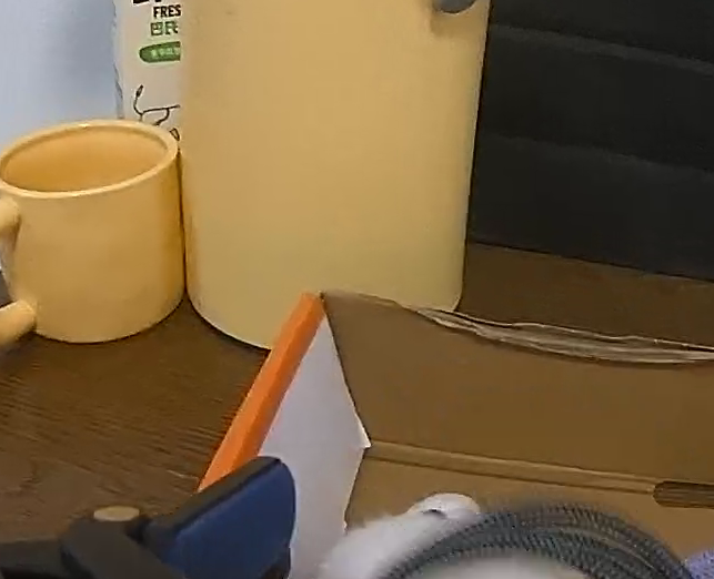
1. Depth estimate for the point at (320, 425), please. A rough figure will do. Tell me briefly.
27 centimetres, roughly.
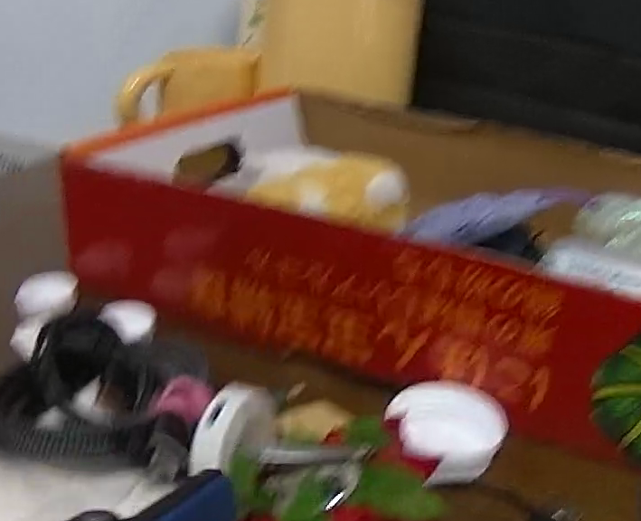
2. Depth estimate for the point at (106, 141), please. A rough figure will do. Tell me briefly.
33 centimetres, roughly.
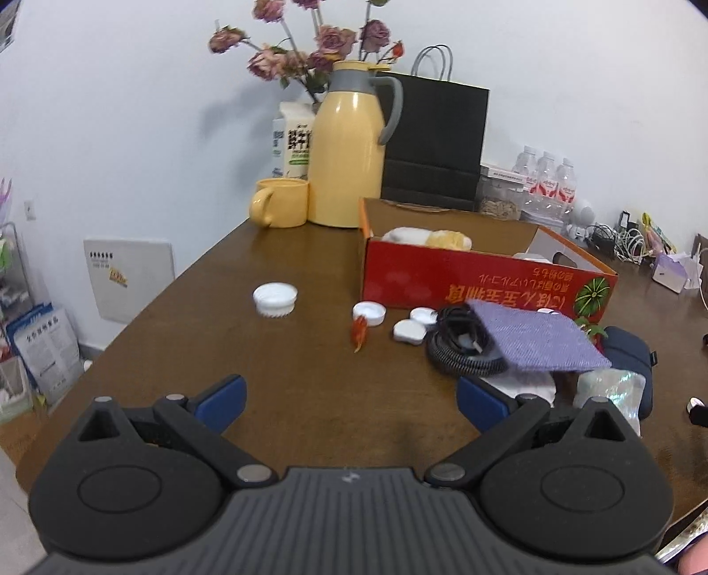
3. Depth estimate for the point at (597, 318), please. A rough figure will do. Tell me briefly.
34 centimetres, roughly.
